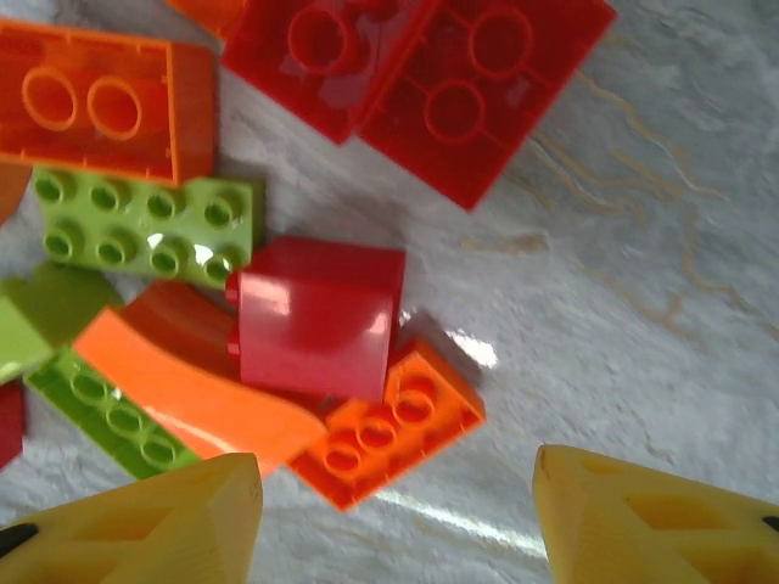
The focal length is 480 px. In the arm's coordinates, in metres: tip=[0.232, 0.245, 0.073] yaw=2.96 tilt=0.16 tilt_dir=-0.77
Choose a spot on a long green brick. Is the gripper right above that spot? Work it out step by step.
Long green brick: pixel (192, 234)
Spot straight below the gripper: (416, 355)
Gap right in the picture ≈ -0.062 m
Gap up in the picture ≈ 0.036 m
Picture right, in the arm's axes = (cos(yaw), sin(yaw)) = (cos(2.96), sin(2.96)) = (-0.984, 0.181)
Picture up, in the arm's axes = (-sin(yaw), cos(yaw)) = (-0.181, -0.984)
Move = gap right * picture right + gap up * picture up = -0.062 * (-0.984, 0.181) + 0.036 * (-0.181, -0.984) = (0.054, -0.047) m
Goal = tip + move = (0.232, 0.245) + (0.054, -0.047) = (0.286, 0.198) m
Length of the move = sqrt(0.054^2 + (-0.047)^2) = 0.072 m
Lined up (within 0.02 m)? 0.072 >= 0.02, so no
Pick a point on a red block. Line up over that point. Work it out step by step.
Red block: pixel (318, 303)
Spot straight below the gripper: (416, 355)
Gap right in the picture ≈ -0.022 m
Gap up in the picture ≈ 0.023 m
Picture right, in the arm's axes = (cos(yaw), sin(yaw)) = (cos(2.96), sin(2.96)) = (-0.984, 0.181)
Picture up, in the arm's axes = (-sin(yaw), cos(yaw)) = (-0.181, -0.984)
Move = gap right * picture right + gap up * picture up = -0.022 * (-0.984, 0.181) + 0.023 * (-0.181, -0.984) = (0.017, -0.027) m
Goal = tip + move = (0.232, 0.245) + (0.017, -0.027) = (0.249, 0.218) m
Length of the move = sqrt(0.017^2 + (-0.027)^2) = 0.032 m
Already lined up (within 0.02 m)? 0.032 >= 0.02, so no
